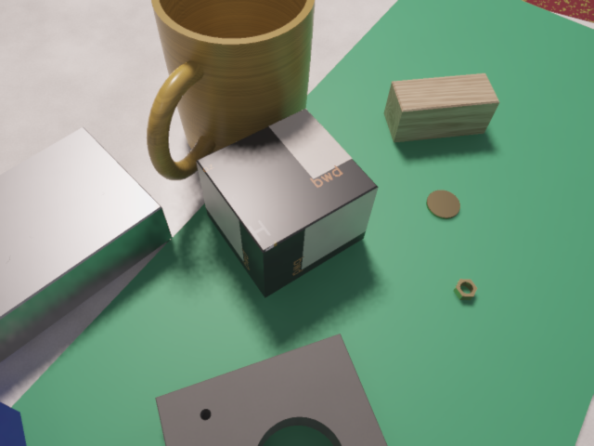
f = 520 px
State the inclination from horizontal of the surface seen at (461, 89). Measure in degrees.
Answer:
0 degrees
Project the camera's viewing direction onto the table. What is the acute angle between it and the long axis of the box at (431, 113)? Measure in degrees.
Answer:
78 degrees
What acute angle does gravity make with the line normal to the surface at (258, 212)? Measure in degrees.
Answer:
0 degrees
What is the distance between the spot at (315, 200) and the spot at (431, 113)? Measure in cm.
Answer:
11.1 cm
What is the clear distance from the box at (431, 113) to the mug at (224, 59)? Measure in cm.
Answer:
5.2 cm
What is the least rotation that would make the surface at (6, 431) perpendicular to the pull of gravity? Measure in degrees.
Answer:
90 degrees
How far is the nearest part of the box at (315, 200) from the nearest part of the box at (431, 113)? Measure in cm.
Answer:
5.8 cm
